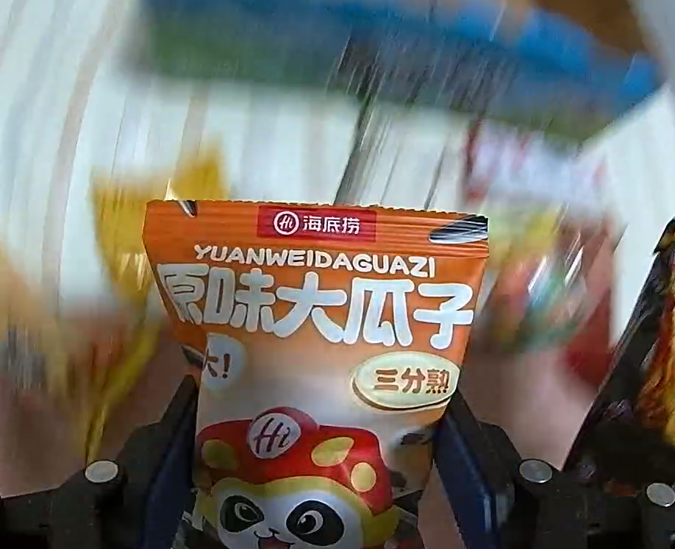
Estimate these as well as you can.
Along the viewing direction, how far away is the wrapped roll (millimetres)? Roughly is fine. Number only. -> Not in view.
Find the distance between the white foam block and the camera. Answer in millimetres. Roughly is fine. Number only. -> Not visible.
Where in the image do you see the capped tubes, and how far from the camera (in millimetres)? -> No capped tubes visible.
